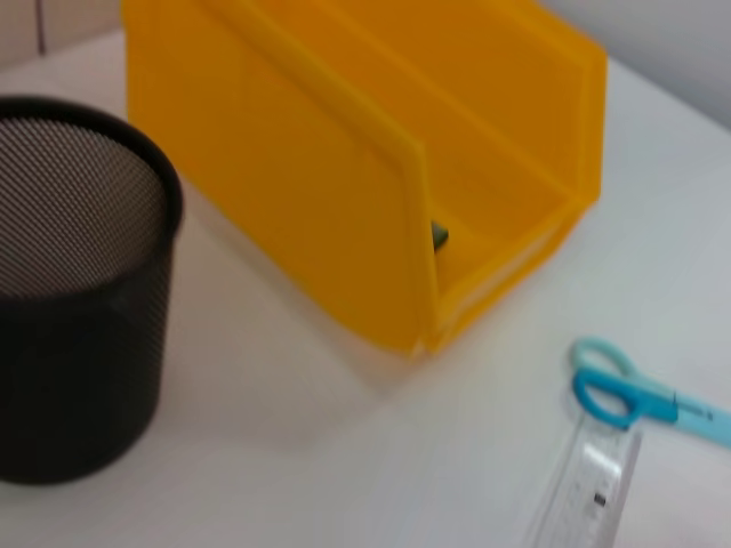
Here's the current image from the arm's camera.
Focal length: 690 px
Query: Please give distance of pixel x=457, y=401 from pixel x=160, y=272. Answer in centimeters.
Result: 17 centimeters
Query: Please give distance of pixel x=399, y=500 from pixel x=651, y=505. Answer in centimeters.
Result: 12 centimeters
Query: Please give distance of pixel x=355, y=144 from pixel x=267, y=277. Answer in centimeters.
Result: 11 centimeters
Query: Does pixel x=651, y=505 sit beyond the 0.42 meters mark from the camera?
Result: Nope
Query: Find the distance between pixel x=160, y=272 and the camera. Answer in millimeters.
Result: 207 millimeters
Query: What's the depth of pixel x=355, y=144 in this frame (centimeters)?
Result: 26 centimeters
